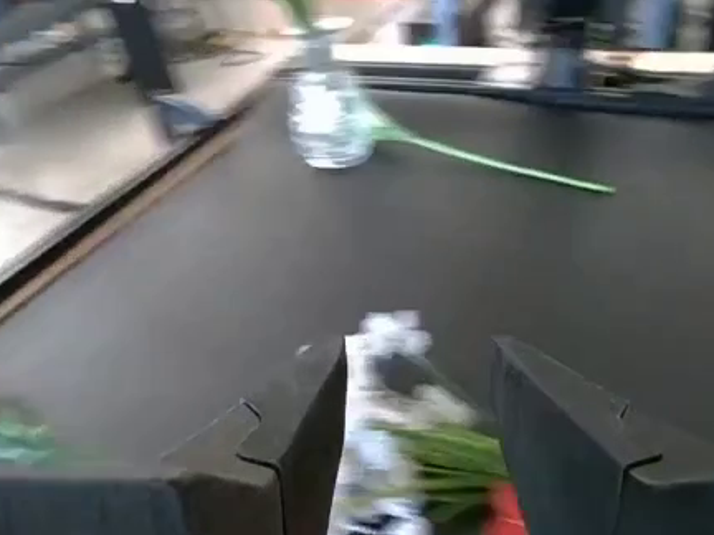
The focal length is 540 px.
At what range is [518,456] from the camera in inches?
3.45

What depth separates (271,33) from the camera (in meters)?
4.078

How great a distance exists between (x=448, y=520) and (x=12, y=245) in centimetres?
249.5

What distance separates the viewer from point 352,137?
0.530 meters

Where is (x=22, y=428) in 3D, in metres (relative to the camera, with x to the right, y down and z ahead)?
(-0.212, 0.102, 0.344)

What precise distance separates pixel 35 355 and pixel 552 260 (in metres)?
0.392

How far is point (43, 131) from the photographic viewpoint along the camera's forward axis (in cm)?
323.3

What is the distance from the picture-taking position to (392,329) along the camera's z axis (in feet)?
1.190

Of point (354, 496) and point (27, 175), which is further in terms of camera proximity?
point (27, 175)

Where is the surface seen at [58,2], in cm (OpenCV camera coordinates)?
(-182.5, -162.5, 332.4)

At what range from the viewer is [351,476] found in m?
0.241

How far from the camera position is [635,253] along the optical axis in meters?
0.384

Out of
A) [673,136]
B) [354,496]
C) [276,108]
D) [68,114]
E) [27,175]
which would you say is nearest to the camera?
[354,496]

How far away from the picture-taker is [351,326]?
14.77 inches

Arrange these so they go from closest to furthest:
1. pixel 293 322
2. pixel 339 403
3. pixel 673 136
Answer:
pixel 339 403
pixel 293 322
pixel 673 136

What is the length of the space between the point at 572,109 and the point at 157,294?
457 millimetres

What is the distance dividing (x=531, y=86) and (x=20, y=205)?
262.6 cm

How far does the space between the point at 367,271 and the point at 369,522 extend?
20.0 centimetres

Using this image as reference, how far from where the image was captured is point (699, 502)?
0.046 m

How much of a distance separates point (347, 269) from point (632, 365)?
0.693ft

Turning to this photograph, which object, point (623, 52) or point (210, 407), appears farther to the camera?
point (623, 52)

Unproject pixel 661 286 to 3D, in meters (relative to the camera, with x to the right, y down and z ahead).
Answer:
(0.208, 0.013, 0.356)

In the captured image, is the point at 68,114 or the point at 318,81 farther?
the point at 68,114
